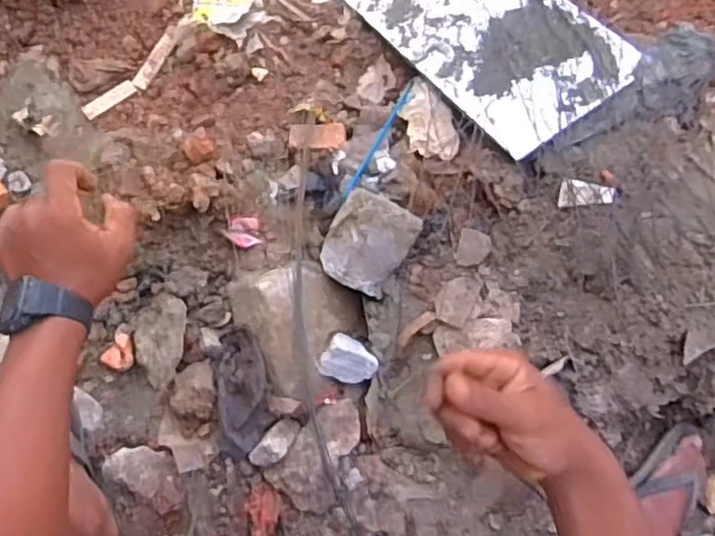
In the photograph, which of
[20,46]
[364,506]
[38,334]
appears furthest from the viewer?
[20,46]

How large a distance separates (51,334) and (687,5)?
1.034 metres

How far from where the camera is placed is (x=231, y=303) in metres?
0.976

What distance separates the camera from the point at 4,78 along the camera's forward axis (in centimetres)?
104.6

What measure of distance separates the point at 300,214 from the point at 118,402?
0.376 metres

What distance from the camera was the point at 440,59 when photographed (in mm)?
1035

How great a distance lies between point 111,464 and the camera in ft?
3.027

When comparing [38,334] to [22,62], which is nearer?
[38,334]

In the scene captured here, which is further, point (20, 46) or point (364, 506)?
point (20, 46)

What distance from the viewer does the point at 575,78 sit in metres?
0.976

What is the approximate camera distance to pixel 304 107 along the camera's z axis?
105.6 cm

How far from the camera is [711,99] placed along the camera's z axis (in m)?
0.978

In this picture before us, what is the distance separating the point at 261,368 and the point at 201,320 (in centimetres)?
12.5

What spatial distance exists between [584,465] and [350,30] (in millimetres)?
832

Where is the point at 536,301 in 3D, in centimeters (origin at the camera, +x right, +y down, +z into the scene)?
(24.7, 4.6, 94.3)

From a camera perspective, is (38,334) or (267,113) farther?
(267,113)

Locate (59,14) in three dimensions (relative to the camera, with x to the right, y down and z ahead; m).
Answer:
(-0.476, -0.406, 1.055)

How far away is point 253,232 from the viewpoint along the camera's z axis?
990 mm

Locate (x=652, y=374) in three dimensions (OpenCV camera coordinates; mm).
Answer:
(388, 141, 907)

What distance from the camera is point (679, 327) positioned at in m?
0.875

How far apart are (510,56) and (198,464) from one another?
743 millimetres

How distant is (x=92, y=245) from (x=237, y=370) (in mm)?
451

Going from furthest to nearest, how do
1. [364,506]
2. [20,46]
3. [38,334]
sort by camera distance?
1. [20,46]
2. [364,506]
3. [38,334]
